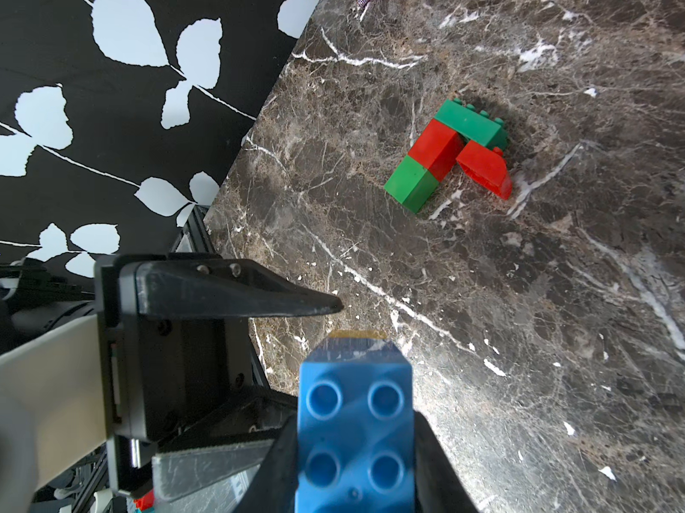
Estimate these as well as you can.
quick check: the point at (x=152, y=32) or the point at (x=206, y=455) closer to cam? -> The point at (x=206, y=455) is the nearer one.
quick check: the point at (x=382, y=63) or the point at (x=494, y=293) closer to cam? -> The point at (x=494, y=293) is the nearer one.
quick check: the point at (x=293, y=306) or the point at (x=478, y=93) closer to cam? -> The point at (x=293, y=306) is the nearer one.
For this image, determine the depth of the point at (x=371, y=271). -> The camera is 330 mm from the point at (x=371, y=271).
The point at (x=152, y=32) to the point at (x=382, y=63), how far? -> The distance is about 374 mm.
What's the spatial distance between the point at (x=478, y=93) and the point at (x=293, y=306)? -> That's roughly 287 mm.
